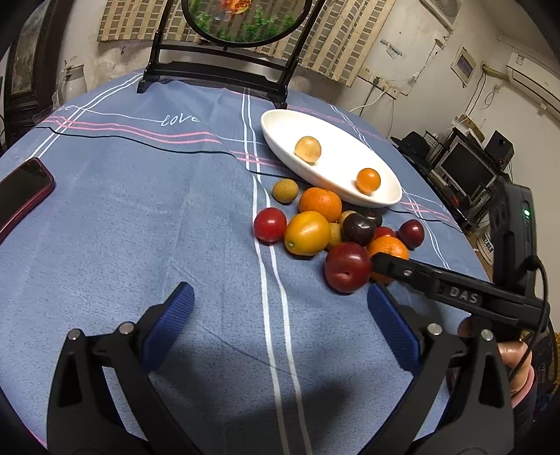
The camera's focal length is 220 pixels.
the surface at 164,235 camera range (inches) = 5.8
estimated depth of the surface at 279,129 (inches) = 13.0
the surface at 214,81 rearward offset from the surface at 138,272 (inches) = 13.2
